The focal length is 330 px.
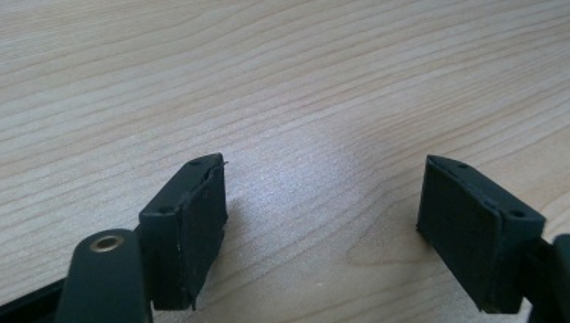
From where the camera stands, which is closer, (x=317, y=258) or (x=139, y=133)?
(x=317, y=258)

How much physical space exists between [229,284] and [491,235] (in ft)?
0.227

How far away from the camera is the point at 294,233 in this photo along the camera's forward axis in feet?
0.342

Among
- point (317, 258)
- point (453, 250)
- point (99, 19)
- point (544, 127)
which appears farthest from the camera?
point (99, 19)

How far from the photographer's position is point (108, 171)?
0.115m

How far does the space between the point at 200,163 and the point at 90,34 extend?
10.8 centimetres

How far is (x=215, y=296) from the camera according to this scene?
3.75 inches

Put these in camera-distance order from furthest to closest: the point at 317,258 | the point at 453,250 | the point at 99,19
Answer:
the point at 99,19 > the point at 317,258 > the point at 453,250

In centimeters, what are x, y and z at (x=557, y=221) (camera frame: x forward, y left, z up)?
(10.5, -8.8, -2.0)

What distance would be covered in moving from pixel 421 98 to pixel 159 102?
10.3 centimetres

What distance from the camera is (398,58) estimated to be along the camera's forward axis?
0.139 metres

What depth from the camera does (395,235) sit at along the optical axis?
0.340 feet

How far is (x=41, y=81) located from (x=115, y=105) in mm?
36

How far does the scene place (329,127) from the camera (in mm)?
124

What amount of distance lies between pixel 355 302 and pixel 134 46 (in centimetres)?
13.5

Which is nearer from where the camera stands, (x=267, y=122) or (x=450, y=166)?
(x=450, y=166)

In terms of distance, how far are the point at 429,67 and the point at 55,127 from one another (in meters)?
0.150

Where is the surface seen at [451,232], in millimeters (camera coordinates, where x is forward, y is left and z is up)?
(77, -39, -17)

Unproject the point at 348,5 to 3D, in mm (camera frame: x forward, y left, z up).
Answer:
(157, -31, 75)

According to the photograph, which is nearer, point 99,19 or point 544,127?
point 544,127

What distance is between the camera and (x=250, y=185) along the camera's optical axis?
4.44 inches

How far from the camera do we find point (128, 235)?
0.066m

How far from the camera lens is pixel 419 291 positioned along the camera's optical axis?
0.313 ft
